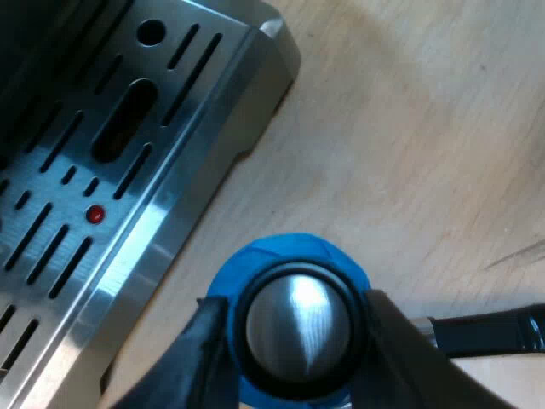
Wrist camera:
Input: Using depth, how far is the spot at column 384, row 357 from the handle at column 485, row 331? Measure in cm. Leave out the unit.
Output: 19.6
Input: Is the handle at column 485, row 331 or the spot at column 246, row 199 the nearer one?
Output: handle at column 485, row 331
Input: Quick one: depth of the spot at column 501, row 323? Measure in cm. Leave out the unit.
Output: 26.9
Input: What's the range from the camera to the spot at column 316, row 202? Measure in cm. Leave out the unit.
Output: 32.8
